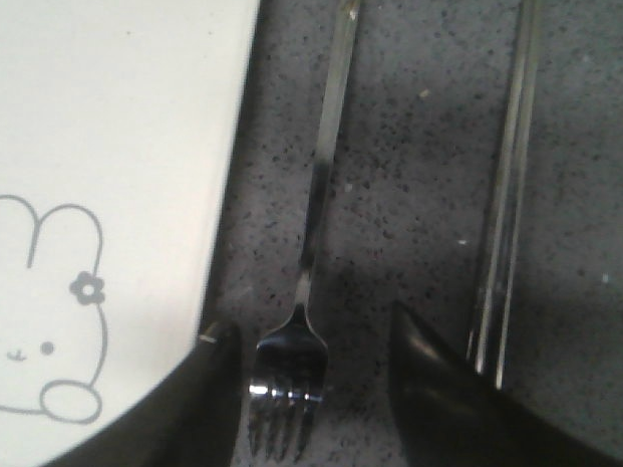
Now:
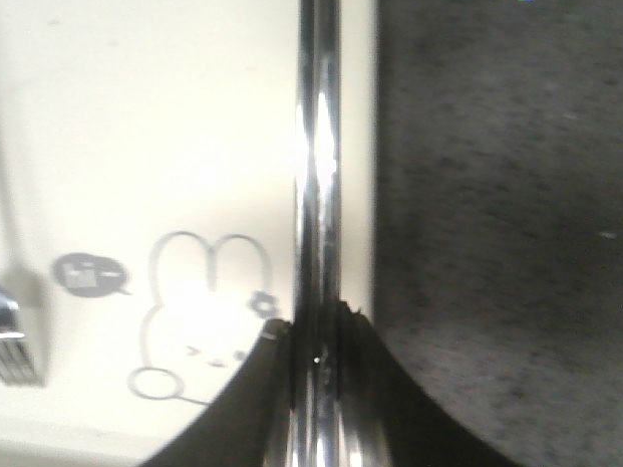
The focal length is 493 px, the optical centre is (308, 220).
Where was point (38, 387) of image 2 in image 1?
out of view
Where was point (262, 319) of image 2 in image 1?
[82, 306]
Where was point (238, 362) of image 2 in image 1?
[45, 355]
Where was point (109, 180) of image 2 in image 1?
out of view
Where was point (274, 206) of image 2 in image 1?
[121, 179]
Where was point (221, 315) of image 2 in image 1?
[35, 297]
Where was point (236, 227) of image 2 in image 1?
[73, 197]
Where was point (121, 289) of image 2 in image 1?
out of view
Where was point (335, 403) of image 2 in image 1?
moved
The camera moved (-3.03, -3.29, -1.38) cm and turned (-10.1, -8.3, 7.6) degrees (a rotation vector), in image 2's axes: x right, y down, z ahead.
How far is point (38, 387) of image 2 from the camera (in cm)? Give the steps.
In image 1: out of view, so can't triangulate
Estimated depth ≈ 21.1 cm
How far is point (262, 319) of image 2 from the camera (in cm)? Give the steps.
In image 1: (82, 306)
Lens distortion: small
Corrected for the turn = (82, 306) rotated by (10.1, 8.3, -7.6) degrees = (173, 239)
Parallax in x = 173 - 262 = -89 px
Pixels from centre = 173 - 308 = -135 px
Depth = (focal length * move right - pixels from centre * move ahead) / parallax = (493 * (-3.03) - (-135) * (-1.38)) / (-89) = (-1493.79 - 186.3) / (-89) = -1680.09 / (-89) = 18.9 cm
